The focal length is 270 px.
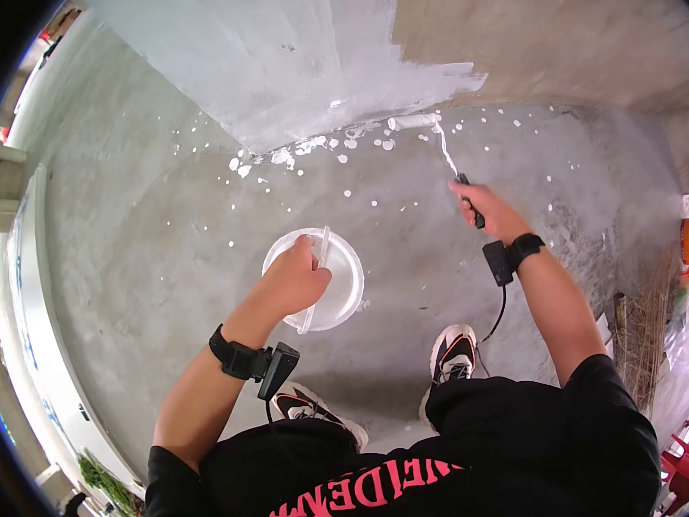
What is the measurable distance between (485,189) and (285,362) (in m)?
0.42

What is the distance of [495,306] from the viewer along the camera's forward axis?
56.2 cm

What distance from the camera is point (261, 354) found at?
0.27 metres

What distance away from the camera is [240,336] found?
245mm

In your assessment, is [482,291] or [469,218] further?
[482,291]

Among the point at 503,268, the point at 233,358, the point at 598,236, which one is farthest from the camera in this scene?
the point at 598,236

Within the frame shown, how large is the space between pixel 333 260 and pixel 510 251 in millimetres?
342

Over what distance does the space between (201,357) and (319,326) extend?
0.24m

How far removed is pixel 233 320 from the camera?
0.25 meters

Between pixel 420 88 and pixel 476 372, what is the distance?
68.3 cm

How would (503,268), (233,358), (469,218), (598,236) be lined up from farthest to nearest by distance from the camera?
1. (598,236)
2. (469,218)
3. (503,268)
4. (233,358)

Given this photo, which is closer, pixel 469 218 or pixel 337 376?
pixel 469 218

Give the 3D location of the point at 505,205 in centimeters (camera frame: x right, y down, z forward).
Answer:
(27.2, -9.2, 38.4)

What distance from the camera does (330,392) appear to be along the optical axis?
598 millimetres

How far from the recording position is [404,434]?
602mm

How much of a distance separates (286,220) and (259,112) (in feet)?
0.84

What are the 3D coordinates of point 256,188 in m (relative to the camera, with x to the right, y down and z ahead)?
(-0.212, -0.164, 0.591)

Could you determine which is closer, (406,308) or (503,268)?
(503,268)

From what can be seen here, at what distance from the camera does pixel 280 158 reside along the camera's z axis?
580 mm

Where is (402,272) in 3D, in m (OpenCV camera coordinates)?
(0.129, 0.031, 0.576)

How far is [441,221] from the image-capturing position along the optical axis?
56.5 cm

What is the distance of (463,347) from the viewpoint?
0.52 meters

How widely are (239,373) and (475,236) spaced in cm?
55.0
